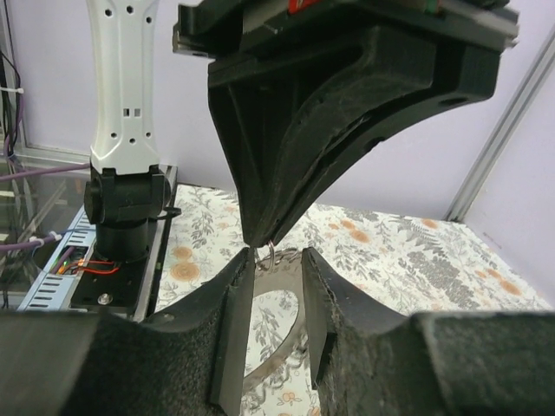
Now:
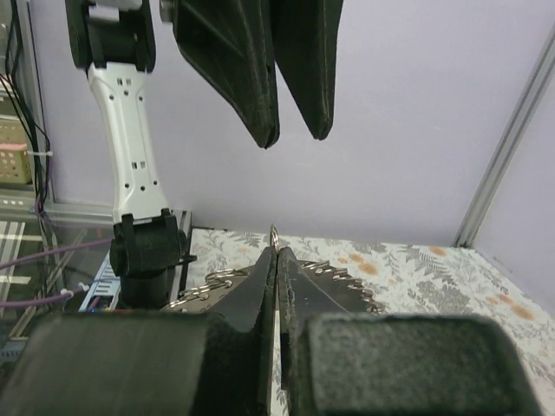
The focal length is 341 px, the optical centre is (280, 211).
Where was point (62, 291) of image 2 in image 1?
[31, 239]
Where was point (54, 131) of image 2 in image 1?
[25, 65]
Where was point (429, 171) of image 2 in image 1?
[428, 140]
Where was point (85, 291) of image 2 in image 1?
[57, 240]
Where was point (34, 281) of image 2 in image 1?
[4, 227]
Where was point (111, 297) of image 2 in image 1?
[86, 248]
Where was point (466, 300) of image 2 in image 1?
[455, 272]
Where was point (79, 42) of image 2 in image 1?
out of view
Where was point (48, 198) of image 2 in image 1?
[19, 141]
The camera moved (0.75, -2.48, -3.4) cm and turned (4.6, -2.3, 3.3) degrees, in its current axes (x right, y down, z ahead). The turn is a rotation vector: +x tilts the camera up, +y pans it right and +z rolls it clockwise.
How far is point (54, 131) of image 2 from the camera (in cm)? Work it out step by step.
Same point in image 1: (25, 65)
Lens distortion: small
Corrected for the turn = (25, 65) rotated by (-4.6, 2.3, -3.3) degrees = (46, 113)
Parallax in y = 113 - 131 = -18 px
Pixels from centre = 113 - 211 = -98 px
Depth = (focal length * move down - pixels from centre * move ahead) / parallax = (341 * (-2.48) - (-98) * (-3.4)) / (-18) = (-845.68 - 333.2) / (-18) = -1178.88 / (-18) = 65.5 cm
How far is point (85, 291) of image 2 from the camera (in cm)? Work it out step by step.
Same point in image 1: (57, 240)
Lens distortion: small
Corrected for the turn = (57, 240) rotated by (-4.6, 2.3, -3.3) degrees = (76, 279)
Parallax in y = 279 - 291 = -12 px
Pixels from centre = 279 - 211 = 68 px
Depth = (focal length * move down - pixels from centre * move ahead) / parallax = (341 * (-2.48) - 68 * (-3.4)) / (-12) = (-845.68 - (-231.2)) / (-12) = -614.48 / (-12) = 51.2 cm
